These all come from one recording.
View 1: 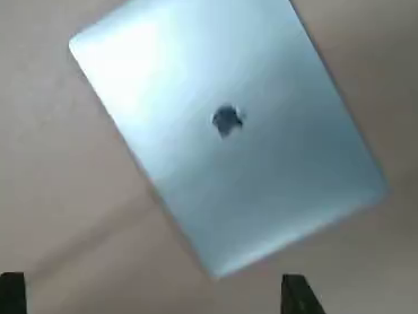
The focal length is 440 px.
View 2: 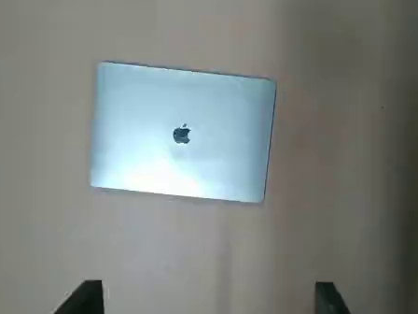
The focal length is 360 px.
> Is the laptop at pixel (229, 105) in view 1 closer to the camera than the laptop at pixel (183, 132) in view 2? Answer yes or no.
yes
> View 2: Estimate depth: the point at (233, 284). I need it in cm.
64.1
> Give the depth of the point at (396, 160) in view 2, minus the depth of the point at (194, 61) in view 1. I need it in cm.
16.7
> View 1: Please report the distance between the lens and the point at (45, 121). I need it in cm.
47.1
